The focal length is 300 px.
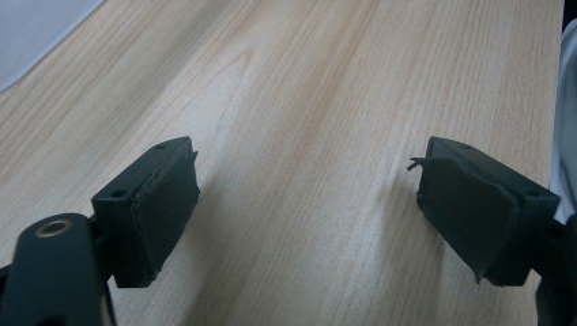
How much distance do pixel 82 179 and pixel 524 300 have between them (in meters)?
0.150

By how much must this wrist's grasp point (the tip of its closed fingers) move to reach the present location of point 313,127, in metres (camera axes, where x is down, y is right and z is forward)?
(-0.016, 0.000, 0.003)

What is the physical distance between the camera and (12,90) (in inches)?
4.71

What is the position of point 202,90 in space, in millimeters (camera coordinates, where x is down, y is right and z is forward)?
(-30, -35, 121)

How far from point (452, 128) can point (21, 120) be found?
0.168m

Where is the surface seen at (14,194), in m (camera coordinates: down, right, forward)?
(0.011, -0.095, 0.101)

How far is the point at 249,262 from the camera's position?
3.67 inches

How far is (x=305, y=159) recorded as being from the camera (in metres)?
0.108

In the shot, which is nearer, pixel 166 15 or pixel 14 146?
pixel 14 146

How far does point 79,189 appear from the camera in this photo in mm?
102

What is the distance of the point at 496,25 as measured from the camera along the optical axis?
13.8 cm

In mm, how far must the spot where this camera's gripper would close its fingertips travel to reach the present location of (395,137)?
33

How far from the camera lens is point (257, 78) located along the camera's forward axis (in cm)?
12.3

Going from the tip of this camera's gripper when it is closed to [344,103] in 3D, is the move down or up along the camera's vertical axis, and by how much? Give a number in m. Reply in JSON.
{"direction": "up", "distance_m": 0.026}

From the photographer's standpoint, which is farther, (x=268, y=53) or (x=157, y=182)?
(x=268, y=53)

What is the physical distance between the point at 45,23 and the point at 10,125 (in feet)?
0.181

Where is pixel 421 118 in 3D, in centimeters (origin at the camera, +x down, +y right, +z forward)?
(-1.8, 5.2, 11.6)

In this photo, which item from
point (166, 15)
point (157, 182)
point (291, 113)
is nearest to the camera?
point (157, 182)

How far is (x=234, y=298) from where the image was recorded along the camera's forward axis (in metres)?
0.089

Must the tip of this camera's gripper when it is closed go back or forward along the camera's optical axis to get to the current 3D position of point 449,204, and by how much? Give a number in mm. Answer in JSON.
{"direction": "back", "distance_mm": 35}

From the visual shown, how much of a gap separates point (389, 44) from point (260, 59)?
0.192ft

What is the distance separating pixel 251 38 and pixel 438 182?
9.9 centimetres

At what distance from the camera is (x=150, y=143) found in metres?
0.110

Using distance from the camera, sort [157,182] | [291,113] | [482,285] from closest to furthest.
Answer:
[157,182], [482,285], [291,113]

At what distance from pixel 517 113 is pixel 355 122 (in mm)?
66

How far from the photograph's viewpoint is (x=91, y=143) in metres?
0.110
